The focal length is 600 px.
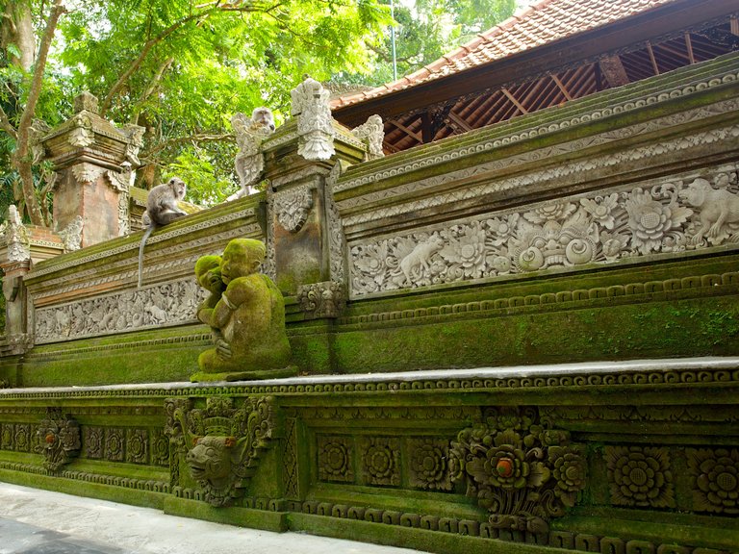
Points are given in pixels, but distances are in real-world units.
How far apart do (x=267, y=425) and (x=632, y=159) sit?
8.51 ft

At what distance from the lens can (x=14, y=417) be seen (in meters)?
5.75

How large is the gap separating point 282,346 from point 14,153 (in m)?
8.99

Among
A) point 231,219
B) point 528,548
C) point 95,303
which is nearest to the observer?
point 528,548

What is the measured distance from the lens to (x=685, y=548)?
2.35 meters

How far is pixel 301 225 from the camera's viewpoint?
4.72 meters

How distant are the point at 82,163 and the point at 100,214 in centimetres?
75

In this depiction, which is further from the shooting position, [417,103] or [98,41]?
[98,41]

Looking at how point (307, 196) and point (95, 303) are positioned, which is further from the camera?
point (95, 303)

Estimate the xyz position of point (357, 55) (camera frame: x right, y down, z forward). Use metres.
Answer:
(-0.24, -4.22, 11.42)

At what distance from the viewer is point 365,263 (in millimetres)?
4507

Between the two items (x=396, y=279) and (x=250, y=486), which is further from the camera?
(x=396, y=279)

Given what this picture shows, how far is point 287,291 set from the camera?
472 cm

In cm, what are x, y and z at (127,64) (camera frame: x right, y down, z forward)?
(-457, -401, 1099)

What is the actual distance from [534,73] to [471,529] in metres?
5.42

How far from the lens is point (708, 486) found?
2.38 m

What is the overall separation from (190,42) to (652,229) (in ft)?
29.5

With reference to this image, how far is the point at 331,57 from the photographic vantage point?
11033 millimetres

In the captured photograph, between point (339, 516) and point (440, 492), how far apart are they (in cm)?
61

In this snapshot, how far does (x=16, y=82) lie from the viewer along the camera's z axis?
1058 centimetres

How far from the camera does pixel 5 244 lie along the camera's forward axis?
7.37 metres

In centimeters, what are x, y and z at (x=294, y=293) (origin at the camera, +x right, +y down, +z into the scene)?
(-59, 13, 466)

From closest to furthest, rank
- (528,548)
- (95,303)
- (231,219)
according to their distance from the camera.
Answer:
(528,548)
(231,219)
(95,303)
